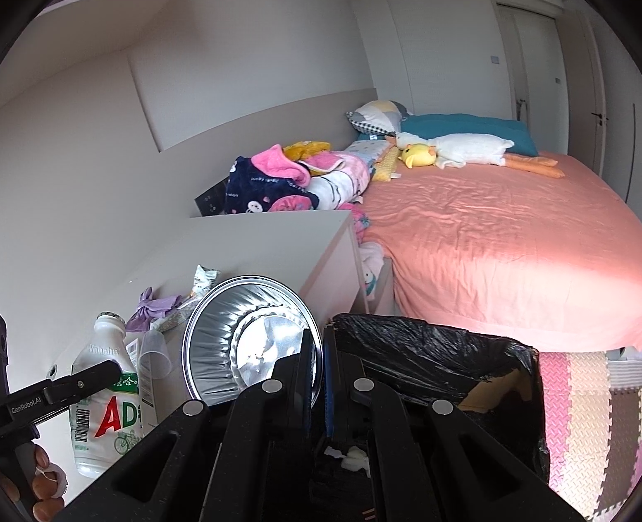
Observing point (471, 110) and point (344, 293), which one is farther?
point (471, 110)

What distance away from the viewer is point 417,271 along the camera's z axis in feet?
2.57

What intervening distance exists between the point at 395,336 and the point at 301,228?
231 millimetres

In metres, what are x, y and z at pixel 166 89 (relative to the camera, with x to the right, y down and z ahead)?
(-0.434, -0.494, 0.499)

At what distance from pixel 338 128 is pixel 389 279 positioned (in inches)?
45.42

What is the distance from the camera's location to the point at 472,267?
693 mm

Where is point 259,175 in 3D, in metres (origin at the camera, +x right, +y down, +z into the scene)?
(-0.171, -0.238, 0.667)

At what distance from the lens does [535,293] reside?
1.965ft

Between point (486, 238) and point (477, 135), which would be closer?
point (486, 238)

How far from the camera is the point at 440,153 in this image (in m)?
1.25

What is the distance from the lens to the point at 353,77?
1.73m

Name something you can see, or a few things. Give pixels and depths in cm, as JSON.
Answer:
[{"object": "plush goose", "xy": [462, 149], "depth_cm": 119.3}, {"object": "foil cup", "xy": [238, 346], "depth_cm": 14.0}, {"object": "black bag", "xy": [434, 358], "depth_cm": 31.5}, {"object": "pink sheet", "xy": [504, 235], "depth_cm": 70.5}]

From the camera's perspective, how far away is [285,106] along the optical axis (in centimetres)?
99.3

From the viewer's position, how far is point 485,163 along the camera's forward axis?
1.18 metres

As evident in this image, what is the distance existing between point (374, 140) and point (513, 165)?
0.92m

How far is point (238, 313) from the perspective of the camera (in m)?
0.14

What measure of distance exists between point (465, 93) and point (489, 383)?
282.8 cm

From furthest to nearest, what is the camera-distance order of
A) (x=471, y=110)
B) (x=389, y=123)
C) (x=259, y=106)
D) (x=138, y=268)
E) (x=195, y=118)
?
(x=471, y=110), (x=389, y=123), (x=259, y=106), (x=195, y=118), (x=138, y=268)
